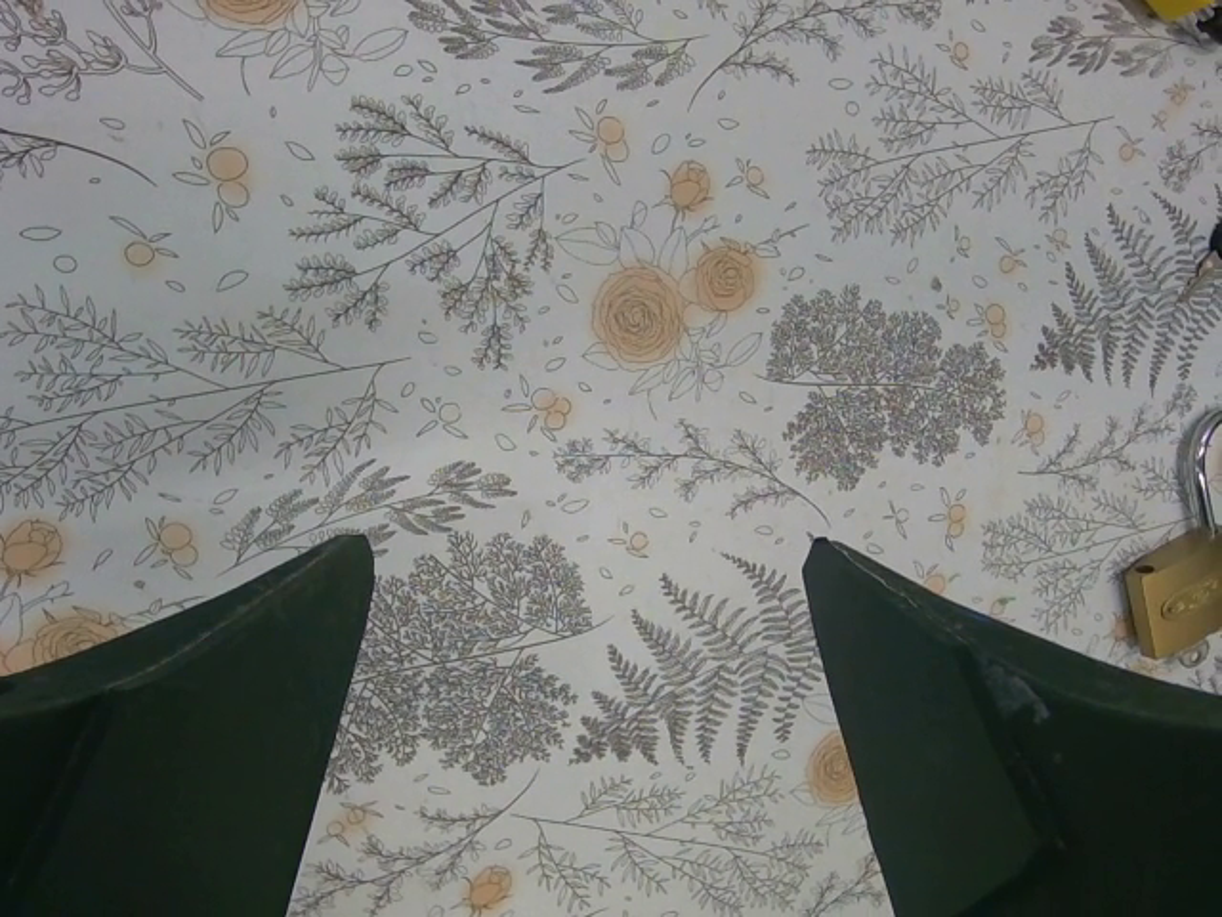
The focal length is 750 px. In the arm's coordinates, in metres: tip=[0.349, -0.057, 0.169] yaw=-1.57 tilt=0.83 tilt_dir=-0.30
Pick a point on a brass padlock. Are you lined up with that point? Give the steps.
Brass padlock: pixel (1173, 583)
Where the gripper would land, going straight down: (474, 477)
Error right in the image ≈ 0.360 m
Error up in the image ≈ -0.063 m
Image right, in the arm's axes = (cos(yaw), sin(yaw)) = (cos(-1.57), sin(-1.57)) = (0.001, -1.000)
Image up, in the arm's axes = (-sin(yaw), cos(yaw)) = (1.000, 0.001)
Move = error right · image right + error up · image up = 0.360 · (0.001, -1.000) + (-0.063) · (1.000, 0.001) = (-0.063, -0.360) m
New position = tip + move = (0.349, -0.057) + (-0.063, -0.360) = (0.286, -0.417) m
Length of the move = √((-0.063)² + (-0.360)²) = 0.365 m
Lined up (within 0.02 m)? 0.365 ≥ 0.02, so no
